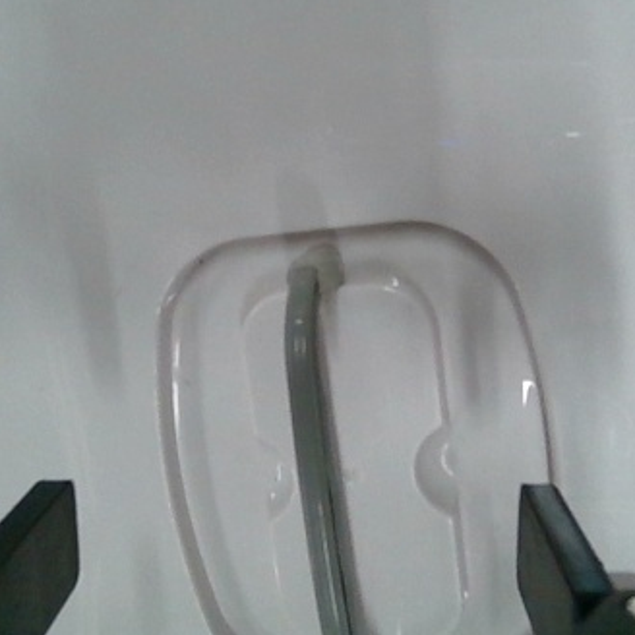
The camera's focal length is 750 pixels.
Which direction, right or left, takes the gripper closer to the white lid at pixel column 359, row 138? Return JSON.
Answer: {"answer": "right"}
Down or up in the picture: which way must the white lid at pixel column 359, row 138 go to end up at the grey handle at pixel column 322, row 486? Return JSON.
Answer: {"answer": "down"}
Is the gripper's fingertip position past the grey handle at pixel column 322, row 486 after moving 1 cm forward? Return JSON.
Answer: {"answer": false}
